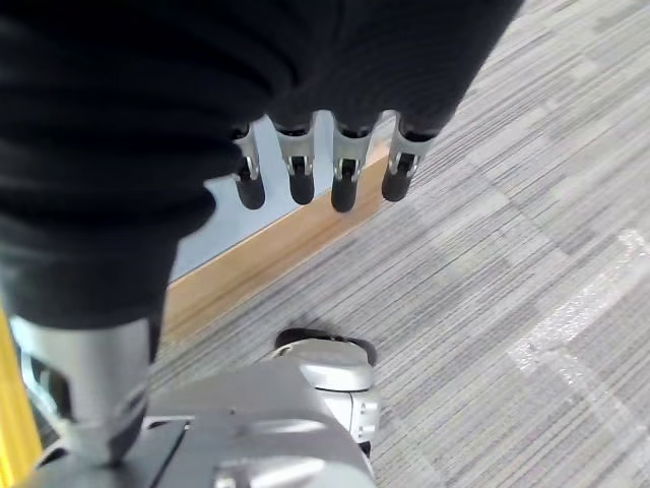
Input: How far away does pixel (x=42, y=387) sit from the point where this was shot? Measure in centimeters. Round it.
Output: around 8 centimeters
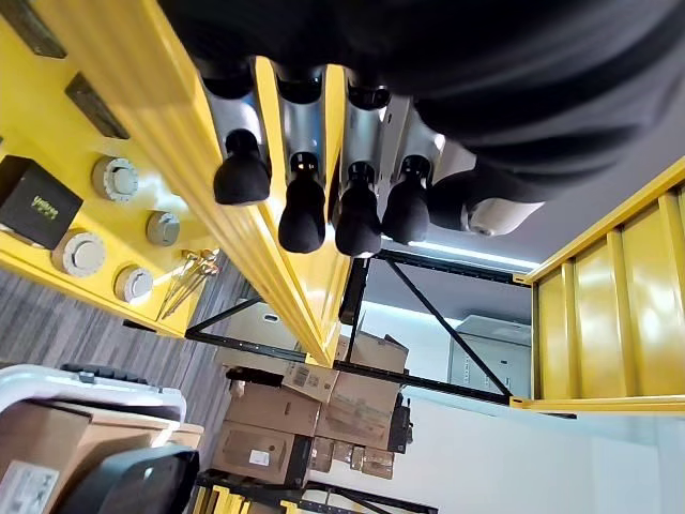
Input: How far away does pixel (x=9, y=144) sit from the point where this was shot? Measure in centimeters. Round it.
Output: around 47 centimeters
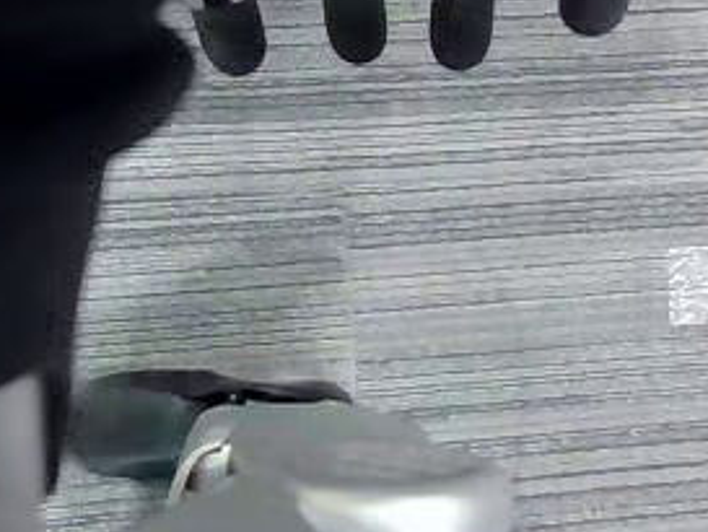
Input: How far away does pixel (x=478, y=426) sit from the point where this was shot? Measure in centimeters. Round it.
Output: around 58 centimeters
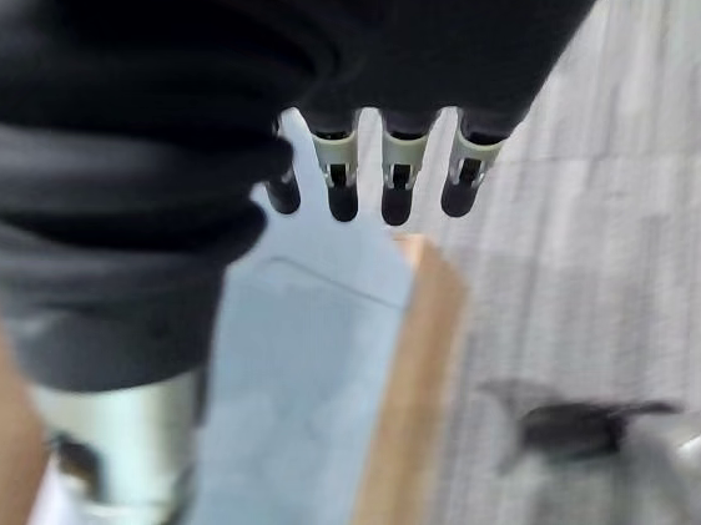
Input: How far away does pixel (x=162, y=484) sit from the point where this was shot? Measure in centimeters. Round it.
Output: around 12 centimeters
